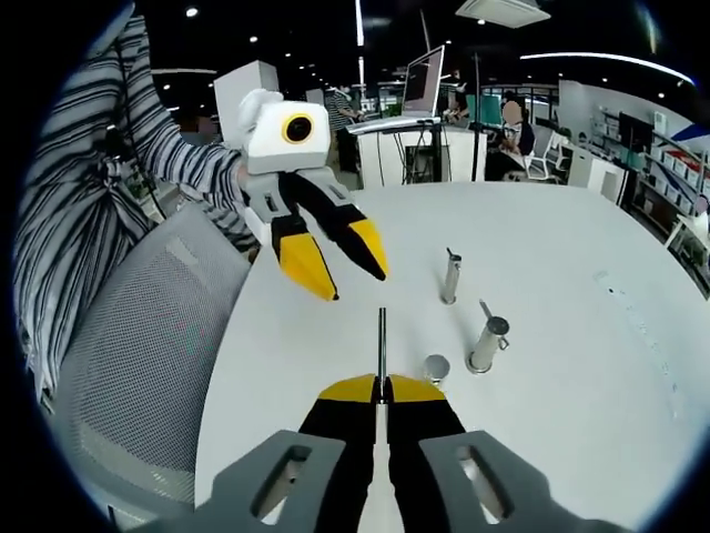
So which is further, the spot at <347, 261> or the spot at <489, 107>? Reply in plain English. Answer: Of the spot at <347, 261> and the spot at <489, 107>, the one farther from the camera is the spot at <489, 107>.
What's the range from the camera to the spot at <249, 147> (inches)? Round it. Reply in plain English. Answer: From the look of it, the spot at <249, 147> is 6 in from the camera.
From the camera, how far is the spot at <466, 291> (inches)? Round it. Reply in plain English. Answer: The range from the camera to the spot at <466, 291> is 11 in.
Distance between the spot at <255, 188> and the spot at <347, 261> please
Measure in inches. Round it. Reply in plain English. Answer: The straight-line distance between the spot at <255, 188> and the spot at <347, 261> is 8 in.
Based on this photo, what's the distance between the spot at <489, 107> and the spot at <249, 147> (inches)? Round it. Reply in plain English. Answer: Measured point to point, the spot at <489, 107> and the spot at <249, 147> are 74 in apart.
